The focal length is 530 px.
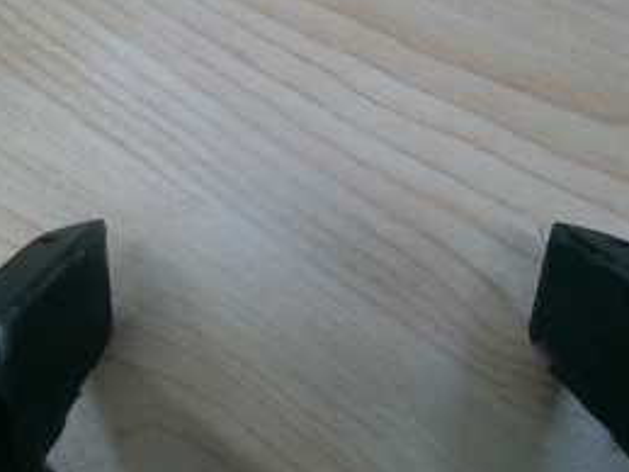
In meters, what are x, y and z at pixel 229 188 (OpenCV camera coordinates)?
(-0.019, -0.010, 0.115)

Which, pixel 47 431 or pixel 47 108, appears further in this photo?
pixel 47 108

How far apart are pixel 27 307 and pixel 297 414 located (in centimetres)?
5.4

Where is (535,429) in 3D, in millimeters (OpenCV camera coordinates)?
(39, 35, 99)

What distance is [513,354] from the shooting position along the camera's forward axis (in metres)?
0.104

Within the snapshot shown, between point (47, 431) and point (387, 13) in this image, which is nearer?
point (47, 431)

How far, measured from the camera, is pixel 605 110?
0.132m

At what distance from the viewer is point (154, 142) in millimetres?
119

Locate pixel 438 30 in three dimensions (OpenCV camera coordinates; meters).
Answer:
(0.032, -0.054, 0.141)

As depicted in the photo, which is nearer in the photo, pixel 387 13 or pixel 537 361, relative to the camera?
pixel 537 361

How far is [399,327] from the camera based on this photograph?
4.13 inches

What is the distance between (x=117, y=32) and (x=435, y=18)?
0.084 meters

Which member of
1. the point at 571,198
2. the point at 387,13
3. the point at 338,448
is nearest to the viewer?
the point at 338,448

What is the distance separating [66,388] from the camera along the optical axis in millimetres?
69

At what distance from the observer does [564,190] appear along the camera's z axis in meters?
0.121

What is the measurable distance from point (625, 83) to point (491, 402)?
0.089 meters

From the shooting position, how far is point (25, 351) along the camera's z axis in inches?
2.28

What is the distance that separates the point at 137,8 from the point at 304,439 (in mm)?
117

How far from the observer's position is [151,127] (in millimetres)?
121

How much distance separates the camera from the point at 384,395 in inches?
3.90

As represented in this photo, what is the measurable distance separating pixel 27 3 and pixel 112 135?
5.3cm

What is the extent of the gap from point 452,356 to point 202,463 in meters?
0.050

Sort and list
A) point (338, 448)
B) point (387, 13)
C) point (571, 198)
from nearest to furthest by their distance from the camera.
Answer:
point (338, 448)
point (571, 198)
point (387, 13)
